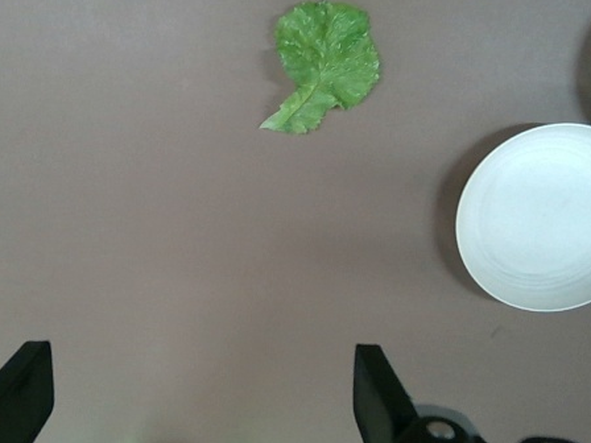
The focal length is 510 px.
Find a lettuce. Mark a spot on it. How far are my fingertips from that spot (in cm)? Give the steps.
Where the fingertips would meet: at (202, 372), depth ≈ 16.4 cm
Lettuce: at (323, 38), depth ≈ 58.2 cm
Forward = object depth - fingertip depth = 58.2 - 16.4 = 41.8 cm
Right of the fingertips ≈ 11.1 cm
Down from the fingertips ≈ -22.3 cm
Distance = √(forward² + right² + down²) = √(41.8² + 11.1² + (-22.3)²) = 48.7 cm
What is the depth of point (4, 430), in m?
0.12
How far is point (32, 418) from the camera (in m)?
0.14
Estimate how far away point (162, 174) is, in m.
0.63
